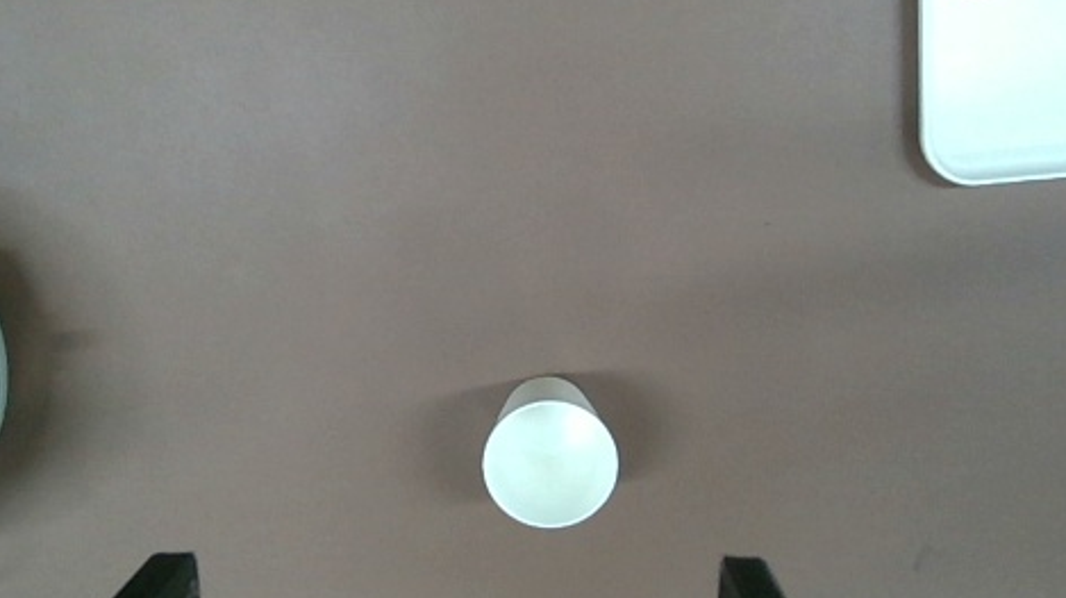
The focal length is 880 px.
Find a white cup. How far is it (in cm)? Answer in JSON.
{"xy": [548, 460], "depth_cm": 50.0}
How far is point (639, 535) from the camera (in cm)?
59.9
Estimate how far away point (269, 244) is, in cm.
56.8
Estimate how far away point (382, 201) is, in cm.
56.2
